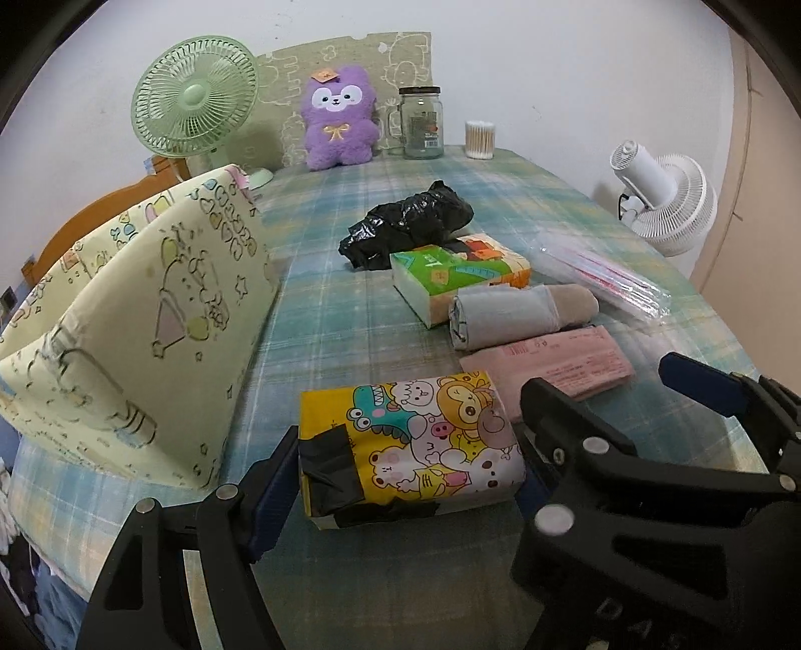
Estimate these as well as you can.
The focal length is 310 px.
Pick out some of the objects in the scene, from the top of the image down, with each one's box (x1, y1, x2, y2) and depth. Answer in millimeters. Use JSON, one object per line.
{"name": "purple plush toy", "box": [301, 66, 380, 170], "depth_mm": 404}
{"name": "glass jar", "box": [398, 86, 444, 159], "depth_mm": 401}
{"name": "cotton swab container", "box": [465, 120, 495, 160], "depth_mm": 439}
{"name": "black plastic bag", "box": [339, 180, 474, 270], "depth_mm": 195}
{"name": "clear plastic package", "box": [533, 238, 671, 324], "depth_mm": 173}
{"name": "rolled white cloth", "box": [449, 284, 598, 351], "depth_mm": 146}
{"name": "pink tissue pack", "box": [461, 326, 635, 422], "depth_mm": 135}

